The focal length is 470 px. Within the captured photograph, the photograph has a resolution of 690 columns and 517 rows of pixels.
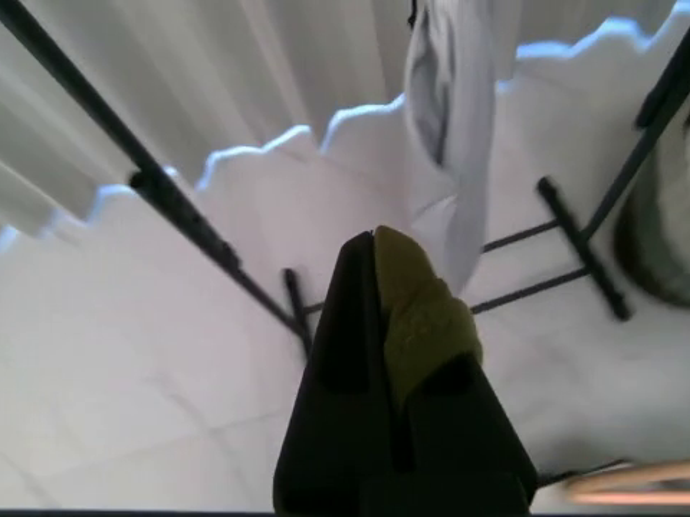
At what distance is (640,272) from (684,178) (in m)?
0.33

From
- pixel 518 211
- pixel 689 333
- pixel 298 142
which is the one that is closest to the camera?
pixel 689 333

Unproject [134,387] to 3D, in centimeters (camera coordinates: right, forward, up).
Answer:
(-57.4, 125.4, -35.2)

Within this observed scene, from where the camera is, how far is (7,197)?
137.0 centimetres

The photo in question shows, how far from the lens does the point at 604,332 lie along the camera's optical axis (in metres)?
1.09

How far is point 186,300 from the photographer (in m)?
1.34

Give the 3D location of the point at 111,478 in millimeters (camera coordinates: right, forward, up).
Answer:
(-592, 1158, -560)

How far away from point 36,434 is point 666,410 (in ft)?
5.13

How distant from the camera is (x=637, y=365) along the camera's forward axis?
1.05 meters

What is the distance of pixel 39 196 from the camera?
4.621 feet

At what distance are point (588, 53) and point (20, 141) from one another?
1.68 metres

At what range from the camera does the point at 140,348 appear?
4.269 ft

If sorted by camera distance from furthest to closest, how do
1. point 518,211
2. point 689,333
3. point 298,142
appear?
1. point 298,142
2. point 518,211
3. point 689,333

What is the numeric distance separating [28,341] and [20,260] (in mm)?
306

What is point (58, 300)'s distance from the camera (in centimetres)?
142.2

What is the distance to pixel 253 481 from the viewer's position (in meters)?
1.09

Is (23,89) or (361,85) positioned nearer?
(23,89)

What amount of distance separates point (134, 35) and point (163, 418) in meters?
0.95

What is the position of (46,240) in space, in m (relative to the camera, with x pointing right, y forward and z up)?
(-1.002, 1.535, 0.060)

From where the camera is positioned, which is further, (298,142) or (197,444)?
(298,142)

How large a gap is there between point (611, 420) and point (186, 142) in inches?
52.23

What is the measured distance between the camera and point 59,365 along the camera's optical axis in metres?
1.32

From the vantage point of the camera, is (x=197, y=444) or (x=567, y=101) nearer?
(x=197, y=444)
